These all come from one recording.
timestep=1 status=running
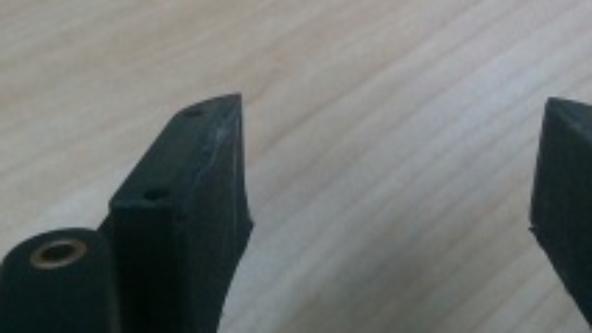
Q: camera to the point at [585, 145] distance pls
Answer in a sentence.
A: Looking through the camera, the point at [585, 145] is about 0.085 meters away.
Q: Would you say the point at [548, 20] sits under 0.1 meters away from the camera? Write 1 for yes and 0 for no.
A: 0
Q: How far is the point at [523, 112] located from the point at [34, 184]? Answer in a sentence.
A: As the crow flies, the point at [523, 112] to the point at [34, 184] is 0.121 meters.
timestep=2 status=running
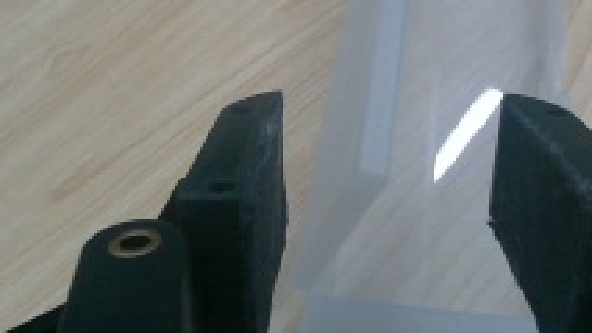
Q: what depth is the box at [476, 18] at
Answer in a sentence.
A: The estimated depth of the box at [476, 18] from the camera is 0.230 meters.
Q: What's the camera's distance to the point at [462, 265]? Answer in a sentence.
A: Judging by eye, the point at [462, 265] is 0.182 meters from the camera.
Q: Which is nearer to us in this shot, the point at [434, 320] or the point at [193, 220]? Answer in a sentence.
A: The point at [434, 320] and the point at [193, 220] differ in depth, and the closer of them is the point at [193, 220].
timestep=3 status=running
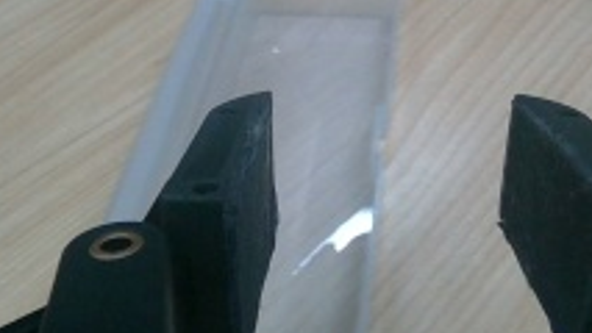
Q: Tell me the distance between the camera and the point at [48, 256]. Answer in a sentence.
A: The scene depth at the point at [48, 256] is 0.225 meters.
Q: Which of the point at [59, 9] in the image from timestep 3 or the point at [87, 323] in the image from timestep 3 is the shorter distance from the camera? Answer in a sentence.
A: In the depth comparison of the point at [59, 9] in the image from timestep 3 and the point at [87, 323] in the image from timestep 3, the closer one is the point at [87, 323] in the image from timestep 3.
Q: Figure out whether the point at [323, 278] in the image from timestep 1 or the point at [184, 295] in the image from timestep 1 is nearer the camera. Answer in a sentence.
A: Of the point at [323, 278] in the image from timestep 1 and the point at [184, 295] in the image from timestep 1, the one nearer the lens is the point at [184, 295] in the image from timestep 1.
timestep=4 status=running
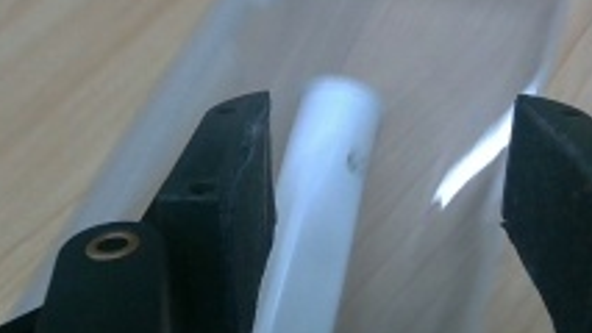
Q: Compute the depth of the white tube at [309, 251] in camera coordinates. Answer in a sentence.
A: In camera coordinates, the white tube at [309, 251] has a depth of 0.159 meters.
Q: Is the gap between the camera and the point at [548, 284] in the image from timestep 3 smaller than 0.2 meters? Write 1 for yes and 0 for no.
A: 1
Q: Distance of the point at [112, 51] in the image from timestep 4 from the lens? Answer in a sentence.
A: The point at [112, 51] in the image from timestep 4 has a depth from the camera of 0.249 meters.
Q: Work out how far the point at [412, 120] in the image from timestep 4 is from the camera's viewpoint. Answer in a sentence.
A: From the lens, the point at [412, 120] in the image from timestep 4 is about 0.189 meters away.
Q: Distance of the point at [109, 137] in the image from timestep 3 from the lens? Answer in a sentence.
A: Along the camera's viewing axis, the point at [109, 137] in the image from timestep 3 is 0.255 meters out.
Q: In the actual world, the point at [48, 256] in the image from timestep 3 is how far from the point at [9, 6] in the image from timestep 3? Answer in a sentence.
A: Taking depth into account, the point at [48, 256] in the image from timestep 3 and the point at [9, 6] in the image from timestep 3 are 0.157 meters apart.
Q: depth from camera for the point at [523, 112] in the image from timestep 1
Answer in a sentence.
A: Measured from the camera, the point at [523, 112] in the image from timestep 1 is 0.145 meters away.
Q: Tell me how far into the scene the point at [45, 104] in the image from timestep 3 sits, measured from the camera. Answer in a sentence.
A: Judging by eye, the point at [45, 104] in the image from timestep 3 is 0.271 meters from the camera.
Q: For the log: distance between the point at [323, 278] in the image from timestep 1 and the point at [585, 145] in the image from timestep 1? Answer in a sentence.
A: The point at [323, 278] in the image from timestep 1 and the point at [585, 145] in the image from timestep 1 sit about 0.066 meters from each other.
